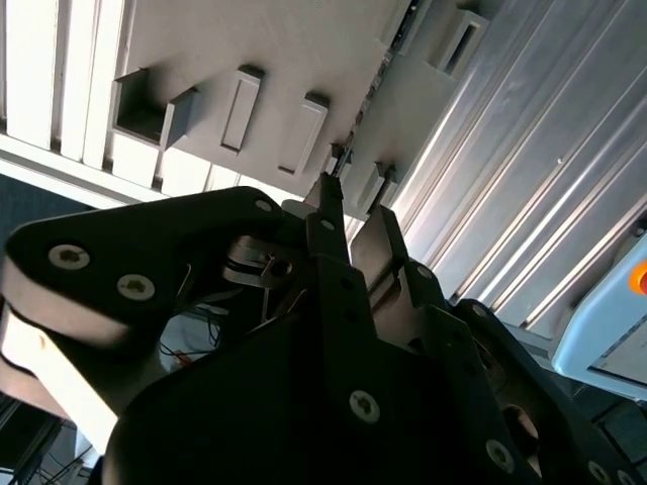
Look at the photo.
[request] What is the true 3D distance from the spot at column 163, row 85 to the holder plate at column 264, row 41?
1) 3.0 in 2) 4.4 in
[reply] 1
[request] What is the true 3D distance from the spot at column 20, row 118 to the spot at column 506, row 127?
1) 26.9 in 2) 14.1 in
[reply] 2
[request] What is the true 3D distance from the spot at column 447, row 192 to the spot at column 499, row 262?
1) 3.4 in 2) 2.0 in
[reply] 1
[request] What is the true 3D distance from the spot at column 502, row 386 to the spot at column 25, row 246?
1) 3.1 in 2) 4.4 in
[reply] 2
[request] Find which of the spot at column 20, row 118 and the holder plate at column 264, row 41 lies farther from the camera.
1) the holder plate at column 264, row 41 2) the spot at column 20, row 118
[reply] 2
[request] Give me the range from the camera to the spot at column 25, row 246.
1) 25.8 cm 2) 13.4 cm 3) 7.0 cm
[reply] 3
